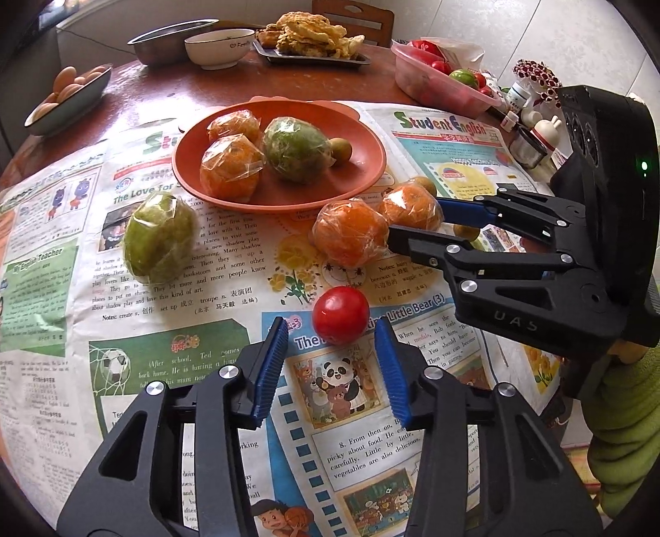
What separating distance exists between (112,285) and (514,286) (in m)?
0.21

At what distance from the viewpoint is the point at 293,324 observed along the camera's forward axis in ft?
0.43

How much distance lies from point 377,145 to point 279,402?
189 mm

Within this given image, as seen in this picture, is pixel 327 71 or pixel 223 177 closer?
pixel 223 177

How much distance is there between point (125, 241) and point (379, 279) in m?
0.15

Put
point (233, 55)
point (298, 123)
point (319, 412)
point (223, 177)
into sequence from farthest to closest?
1. point (233, 55)
2. point (298, 123)
3. point (223, 177)
4. point (319, 412)

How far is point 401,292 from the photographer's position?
0.16 m

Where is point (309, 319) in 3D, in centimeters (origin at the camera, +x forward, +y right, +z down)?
(13.6, -1.1, 3.0)

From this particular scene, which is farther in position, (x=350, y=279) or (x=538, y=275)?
(x=350, y=279)

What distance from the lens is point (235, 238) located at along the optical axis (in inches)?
5.93

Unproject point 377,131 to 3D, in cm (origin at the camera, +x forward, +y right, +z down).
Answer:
(23.8, 5.0, -14.0)

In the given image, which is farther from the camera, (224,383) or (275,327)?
(275,327)

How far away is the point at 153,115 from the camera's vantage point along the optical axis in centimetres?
20.3

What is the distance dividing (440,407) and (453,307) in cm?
11.1

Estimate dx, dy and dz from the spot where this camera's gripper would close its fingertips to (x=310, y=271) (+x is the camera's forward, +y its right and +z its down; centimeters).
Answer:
(2.0, -1.1, -3.1)

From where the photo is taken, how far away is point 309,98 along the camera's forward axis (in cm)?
26.2

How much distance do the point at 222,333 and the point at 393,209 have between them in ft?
0.40

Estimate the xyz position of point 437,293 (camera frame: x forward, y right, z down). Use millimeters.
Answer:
(160, 73, 19)

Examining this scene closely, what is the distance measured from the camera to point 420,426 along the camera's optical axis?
2.41 inches

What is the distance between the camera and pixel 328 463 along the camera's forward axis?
99 mm

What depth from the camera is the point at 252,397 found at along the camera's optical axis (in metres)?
0.07

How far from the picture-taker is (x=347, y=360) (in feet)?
0.42

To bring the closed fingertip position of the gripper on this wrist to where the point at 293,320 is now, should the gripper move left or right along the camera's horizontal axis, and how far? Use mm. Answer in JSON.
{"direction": "left", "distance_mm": 19}

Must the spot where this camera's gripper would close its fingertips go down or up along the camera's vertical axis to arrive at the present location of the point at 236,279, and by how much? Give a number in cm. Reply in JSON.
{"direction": "up", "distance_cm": 2.6}

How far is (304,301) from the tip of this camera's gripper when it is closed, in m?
0.02

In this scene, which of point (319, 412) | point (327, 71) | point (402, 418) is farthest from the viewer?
point (327, 71)

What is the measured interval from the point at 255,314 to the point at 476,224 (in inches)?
5.98
